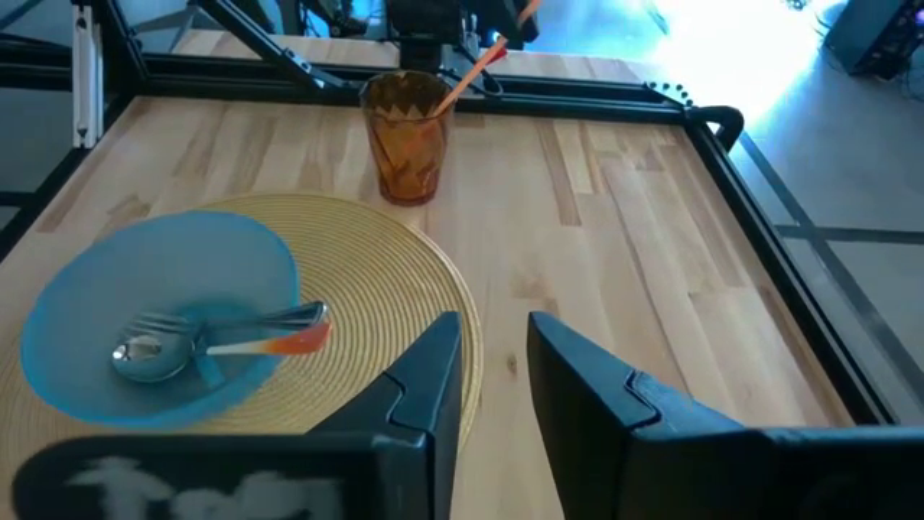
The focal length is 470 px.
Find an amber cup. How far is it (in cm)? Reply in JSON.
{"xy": [406, 133], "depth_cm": 41.8}
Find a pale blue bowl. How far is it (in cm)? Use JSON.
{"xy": [173, 260], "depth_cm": 37.1}
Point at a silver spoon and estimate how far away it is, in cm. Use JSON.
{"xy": [150, 357], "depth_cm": 34.0}
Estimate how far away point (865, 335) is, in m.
1.50
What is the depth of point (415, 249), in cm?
45.2
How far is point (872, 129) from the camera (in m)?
2.35
